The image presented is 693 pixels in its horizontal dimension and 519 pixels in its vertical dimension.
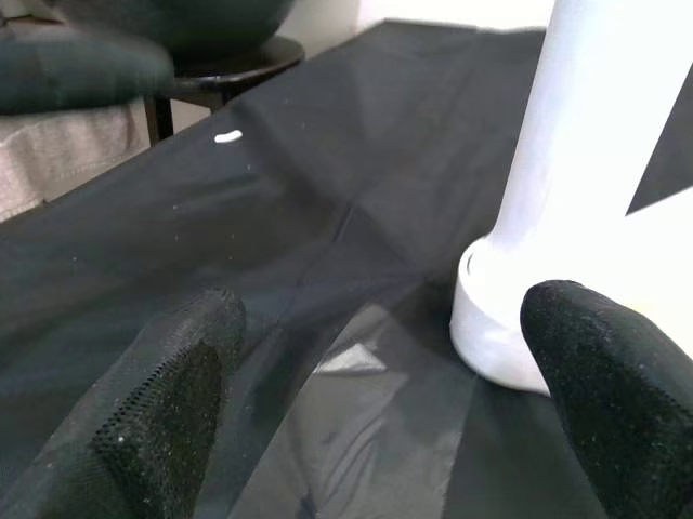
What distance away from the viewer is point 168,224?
238mm

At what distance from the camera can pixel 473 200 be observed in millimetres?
256

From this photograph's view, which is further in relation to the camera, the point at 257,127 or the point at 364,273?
the point at 257,127

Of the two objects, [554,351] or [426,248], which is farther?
[426,248]

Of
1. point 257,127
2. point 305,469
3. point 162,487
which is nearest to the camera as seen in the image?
point 162,487

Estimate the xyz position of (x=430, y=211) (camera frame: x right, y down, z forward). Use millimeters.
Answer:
(47, -24, 246)

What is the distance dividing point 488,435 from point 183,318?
11.7 cm

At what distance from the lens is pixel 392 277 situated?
204 millimetres

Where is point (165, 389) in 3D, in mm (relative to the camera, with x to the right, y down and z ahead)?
(-27, 20, 66)

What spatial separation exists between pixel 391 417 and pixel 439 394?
0.068 feet

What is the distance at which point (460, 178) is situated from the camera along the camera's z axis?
10.86 inches

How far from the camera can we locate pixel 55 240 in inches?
8.78

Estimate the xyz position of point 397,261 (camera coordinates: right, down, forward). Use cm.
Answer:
(2.5, 0.3, 21.3)

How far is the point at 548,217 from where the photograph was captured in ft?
0.428

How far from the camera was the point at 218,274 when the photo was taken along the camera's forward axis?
206 millimetres

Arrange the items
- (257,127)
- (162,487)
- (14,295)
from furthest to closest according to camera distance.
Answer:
(257,127), (14,295), (162,487)

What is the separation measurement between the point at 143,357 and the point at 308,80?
0.395m

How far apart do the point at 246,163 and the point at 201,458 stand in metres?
0.239

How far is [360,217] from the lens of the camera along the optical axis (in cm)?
23.9

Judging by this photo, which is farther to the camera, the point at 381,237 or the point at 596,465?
the point at 381,237

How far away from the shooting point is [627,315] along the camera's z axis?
77 millimetres

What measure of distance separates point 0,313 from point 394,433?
16.9cm
